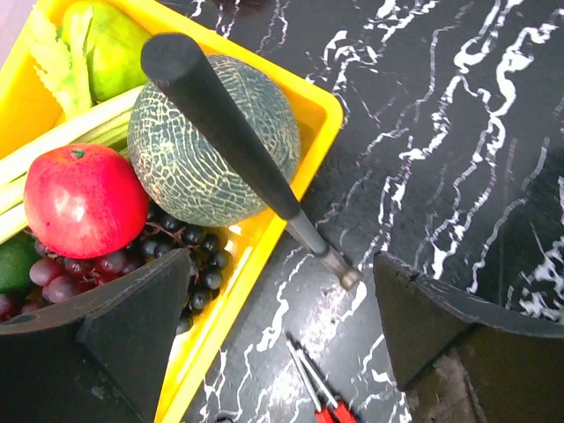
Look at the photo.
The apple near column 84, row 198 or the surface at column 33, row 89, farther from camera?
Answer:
the surface at column 33, row 89
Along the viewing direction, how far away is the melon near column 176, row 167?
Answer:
19.9cm
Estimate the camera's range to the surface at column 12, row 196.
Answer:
24.9cm
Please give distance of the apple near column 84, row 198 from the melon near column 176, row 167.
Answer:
6.6cm
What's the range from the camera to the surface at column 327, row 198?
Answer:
31.7cm
